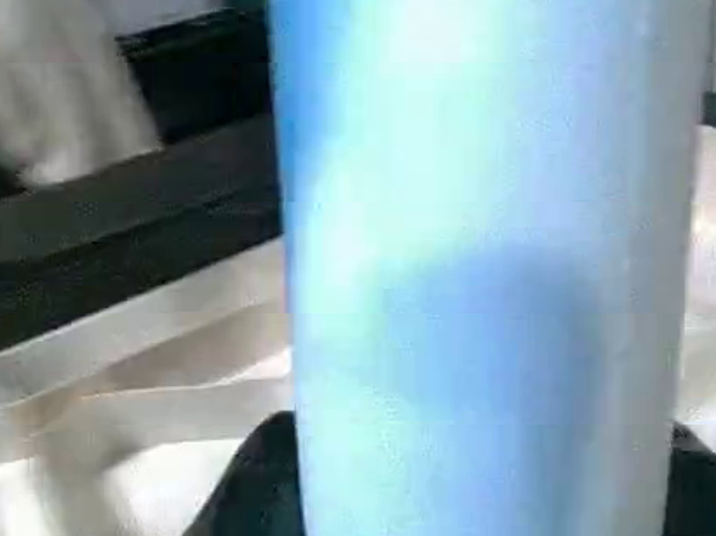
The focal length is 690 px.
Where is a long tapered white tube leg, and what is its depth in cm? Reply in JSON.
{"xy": [488, 112], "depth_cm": 5.4}
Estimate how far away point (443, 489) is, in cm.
6.4
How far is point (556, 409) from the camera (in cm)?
6.2
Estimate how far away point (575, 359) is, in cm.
6.1
